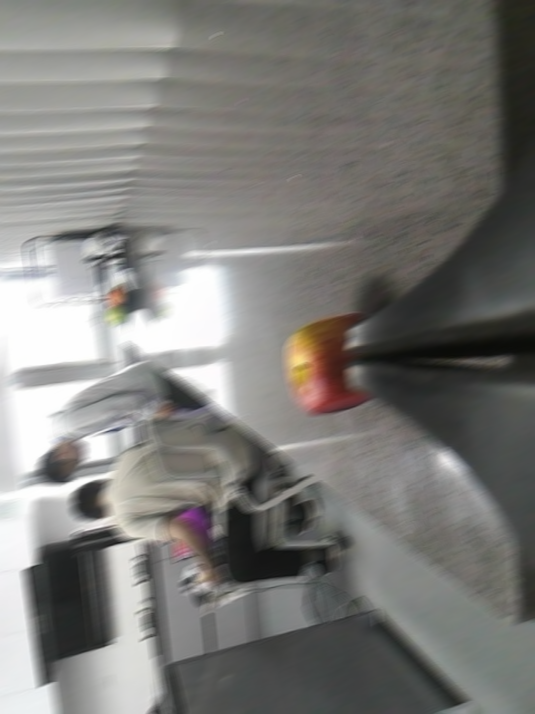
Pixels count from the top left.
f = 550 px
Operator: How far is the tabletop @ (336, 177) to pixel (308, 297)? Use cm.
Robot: roughly 12.3 cm
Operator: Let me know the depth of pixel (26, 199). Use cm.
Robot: roughly 207.1 cm
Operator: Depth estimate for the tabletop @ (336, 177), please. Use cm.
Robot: roughly 44.2 cm
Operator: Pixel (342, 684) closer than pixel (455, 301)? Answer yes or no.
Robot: no
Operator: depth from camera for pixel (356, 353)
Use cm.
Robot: roughly 12.1 cm
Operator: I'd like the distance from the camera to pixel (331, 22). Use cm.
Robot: roughly 42.0 cm
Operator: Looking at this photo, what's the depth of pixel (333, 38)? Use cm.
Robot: roughly 41.9 cm
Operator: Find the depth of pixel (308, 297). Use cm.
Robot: roughly 53.0 cm
